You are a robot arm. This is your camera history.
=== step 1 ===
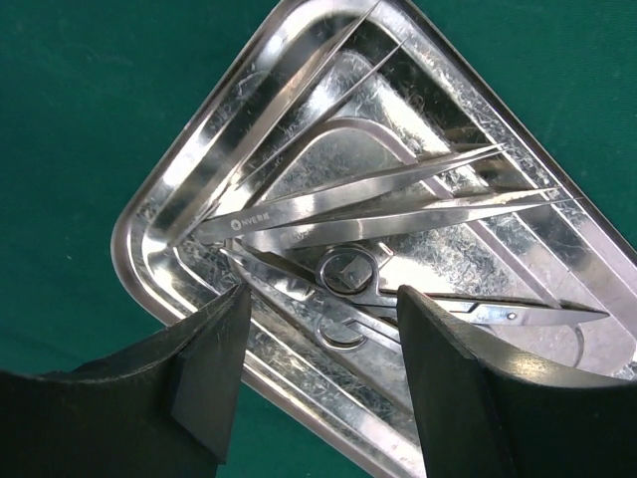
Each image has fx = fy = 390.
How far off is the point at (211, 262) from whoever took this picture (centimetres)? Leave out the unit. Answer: 17.5
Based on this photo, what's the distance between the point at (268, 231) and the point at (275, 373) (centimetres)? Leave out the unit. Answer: 7.6
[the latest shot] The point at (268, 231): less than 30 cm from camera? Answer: yes
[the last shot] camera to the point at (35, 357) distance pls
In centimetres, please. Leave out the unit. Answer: 19.9
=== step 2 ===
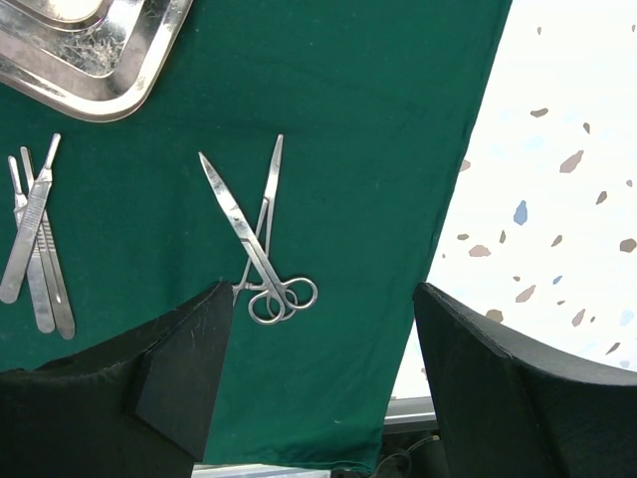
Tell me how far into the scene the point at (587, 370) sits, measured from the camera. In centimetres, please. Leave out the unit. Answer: 6.7
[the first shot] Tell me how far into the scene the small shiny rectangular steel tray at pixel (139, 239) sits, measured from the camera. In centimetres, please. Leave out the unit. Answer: 17.0
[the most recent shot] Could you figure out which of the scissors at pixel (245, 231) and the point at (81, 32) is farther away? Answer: scissors at pixel (245, 231)
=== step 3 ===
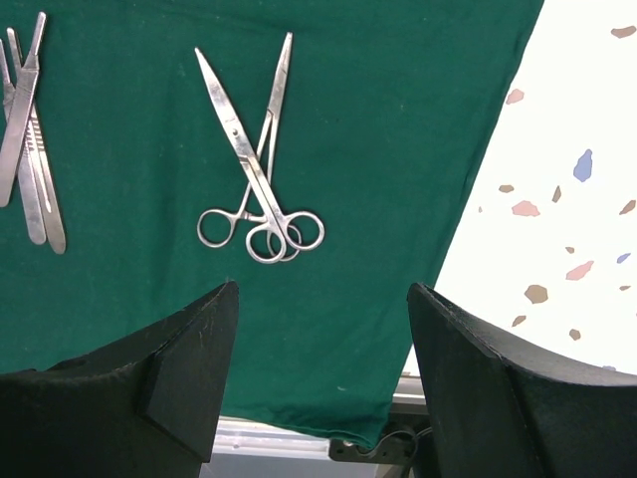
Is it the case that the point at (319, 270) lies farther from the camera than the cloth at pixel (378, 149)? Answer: yes
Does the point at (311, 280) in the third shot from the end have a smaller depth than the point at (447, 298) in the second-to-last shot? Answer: no
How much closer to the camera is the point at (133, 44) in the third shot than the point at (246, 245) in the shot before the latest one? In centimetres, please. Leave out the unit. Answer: 6.3
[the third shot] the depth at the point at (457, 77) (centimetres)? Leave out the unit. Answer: 22.5
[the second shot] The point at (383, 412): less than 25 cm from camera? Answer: no
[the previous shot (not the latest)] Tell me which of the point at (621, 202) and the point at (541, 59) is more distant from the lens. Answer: point at (621, 202)
